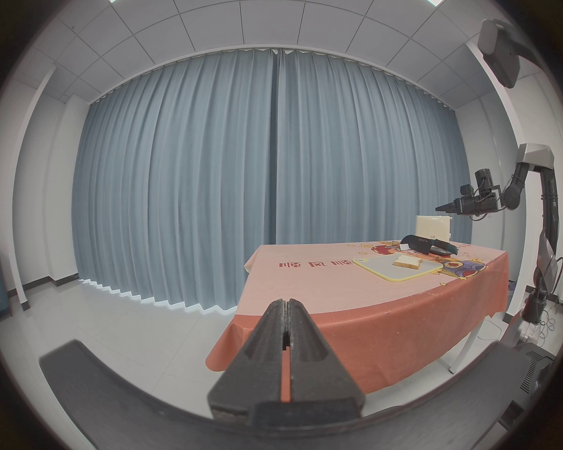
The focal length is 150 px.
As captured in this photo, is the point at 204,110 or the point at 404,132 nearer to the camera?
the point at 204,110

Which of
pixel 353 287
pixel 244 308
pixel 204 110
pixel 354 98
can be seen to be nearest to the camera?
pixel 244 308

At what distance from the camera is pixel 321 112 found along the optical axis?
1216mm

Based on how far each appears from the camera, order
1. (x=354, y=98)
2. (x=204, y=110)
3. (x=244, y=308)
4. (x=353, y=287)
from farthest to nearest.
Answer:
(x=354, y=98), (x=204, y=110), (x=353, y=287), (x=244, y=308)

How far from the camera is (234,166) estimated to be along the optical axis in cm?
121.2

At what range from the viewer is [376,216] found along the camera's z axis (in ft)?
4.39

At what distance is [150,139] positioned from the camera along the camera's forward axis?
110.5cm

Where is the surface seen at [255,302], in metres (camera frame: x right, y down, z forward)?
(-0.047, 0.139, 0.253)

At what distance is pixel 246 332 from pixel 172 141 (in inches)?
65.65

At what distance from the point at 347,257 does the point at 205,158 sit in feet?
4.36

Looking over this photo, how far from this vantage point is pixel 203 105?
3.675 feet

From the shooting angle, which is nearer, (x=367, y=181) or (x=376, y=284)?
(x=376, y=284)

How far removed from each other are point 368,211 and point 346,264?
3.590ft

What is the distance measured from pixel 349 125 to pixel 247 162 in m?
1.05

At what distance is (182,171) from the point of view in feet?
3.87

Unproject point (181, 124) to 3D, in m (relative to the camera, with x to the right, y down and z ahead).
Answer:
(-0.961, -0.966, 1.134)

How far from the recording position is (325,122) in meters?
1.23

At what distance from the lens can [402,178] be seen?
1315mm

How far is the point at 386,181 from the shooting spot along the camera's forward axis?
1.32m

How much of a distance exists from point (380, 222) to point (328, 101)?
131.6 cm

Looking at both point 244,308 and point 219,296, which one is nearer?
point 244,308

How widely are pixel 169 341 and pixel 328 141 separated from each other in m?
2.10

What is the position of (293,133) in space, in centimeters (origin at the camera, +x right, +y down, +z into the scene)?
(11.0, -81.4, 122.8)
